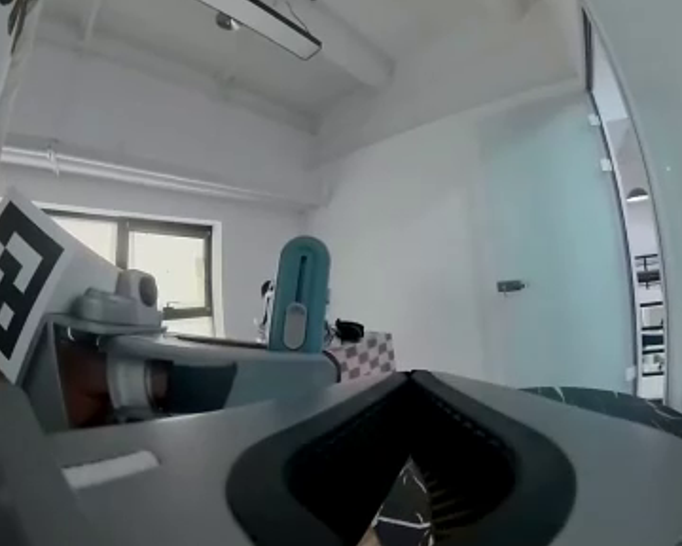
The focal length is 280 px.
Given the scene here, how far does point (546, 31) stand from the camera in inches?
61.49

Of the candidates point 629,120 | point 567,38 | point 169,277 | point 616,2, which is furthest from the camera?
point 169,277

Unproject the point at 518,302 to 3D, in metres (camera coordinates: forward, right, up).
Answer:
(1.835, 1.281, -0.251)

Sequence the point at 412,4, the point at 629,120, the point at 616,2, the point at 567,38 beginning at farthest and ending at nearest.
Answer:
the point at 412,4 > the point at 567,38 > the point at 629,120 > the point at 616,2

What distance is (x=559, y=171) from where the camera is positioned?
62.19 inches

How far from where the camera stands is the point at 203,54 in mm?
2456

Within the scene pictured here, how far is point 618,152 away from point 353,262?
8.921 ft

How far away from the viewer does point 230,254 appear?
3.19 meters

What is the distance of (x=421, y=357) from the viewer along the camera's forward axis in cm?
244.6

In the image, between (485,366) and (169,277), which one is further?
(169,277)

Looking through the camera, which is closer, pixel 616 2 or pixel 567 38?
pixel 616 2

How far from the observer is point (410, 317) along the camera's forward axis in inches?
99.97

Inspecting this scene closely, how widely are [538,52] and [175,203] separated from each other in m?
3.80

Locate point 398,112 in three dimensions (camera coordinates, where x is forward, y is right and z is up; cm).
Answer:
(271.0, 55.6, 171.1)

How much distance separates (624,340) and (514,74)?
237.1 cm

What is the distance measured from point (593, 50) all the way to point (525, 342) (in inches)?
82.17

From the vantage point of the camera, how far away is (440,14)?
207.3 cm

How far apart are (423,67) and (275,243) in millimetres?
2666

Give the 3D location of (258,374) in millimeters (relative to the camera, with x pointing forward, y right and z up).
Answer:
(126, -37, -44)

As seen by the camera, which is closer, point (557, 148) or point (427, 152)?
point (557, 148)

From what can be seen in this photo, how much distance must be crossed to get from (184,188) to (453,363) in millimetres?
2966

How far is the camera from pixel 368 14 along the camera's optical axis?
84.98 inches

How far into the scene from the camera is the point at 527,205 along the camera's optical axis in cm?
176.8
